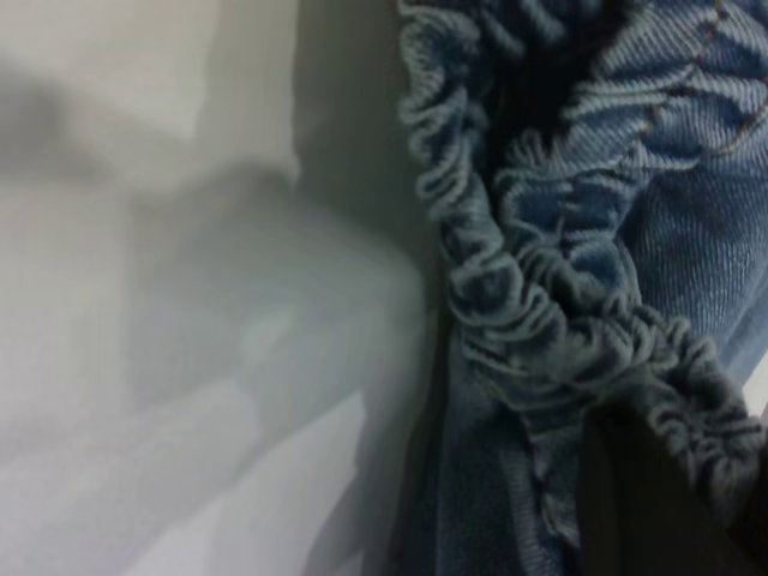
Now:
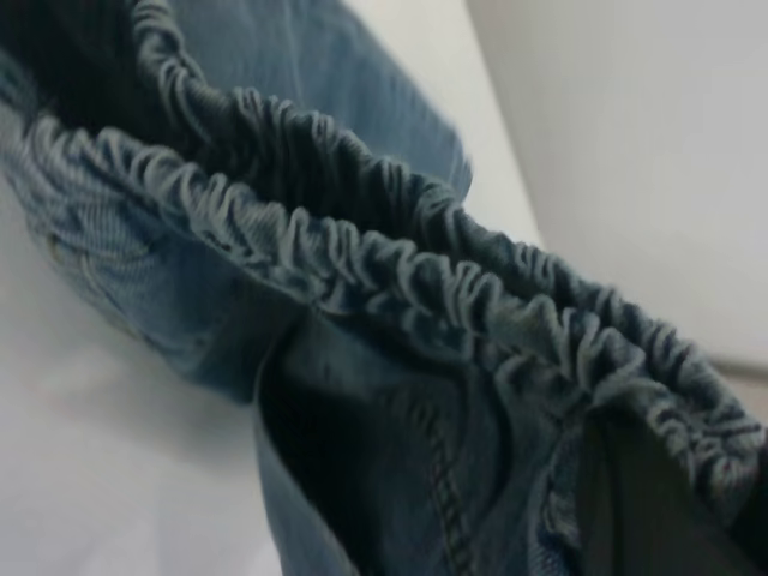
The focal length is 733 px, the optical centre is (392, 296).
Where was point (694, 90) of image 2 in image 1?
out of view
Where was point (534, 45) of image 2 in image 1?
out of view
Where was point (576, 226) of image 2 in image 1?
out of view
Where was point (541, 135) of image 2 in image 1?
out of view
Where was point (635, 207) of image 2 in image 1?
out of view
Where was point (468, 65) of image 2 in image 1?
out of view
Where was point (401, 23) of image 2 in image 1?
out of view
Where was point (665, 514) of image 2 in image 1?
on the gripper
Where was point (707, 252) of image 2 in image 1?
out of view
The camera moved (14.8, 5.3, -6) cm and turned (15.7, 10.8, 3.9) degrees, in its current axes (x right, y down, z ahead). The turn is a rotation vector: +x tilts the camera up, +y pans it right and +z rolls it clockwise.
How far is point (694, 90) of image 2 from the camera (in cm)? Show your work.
Match in image 1: out of view, so can't triangulate
Depth ≈ 65.5 cm
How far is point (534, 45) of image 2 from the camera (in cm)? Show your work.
Match in image 1: out of view, so can't triangulate
Depth ≈ 68.8 cm
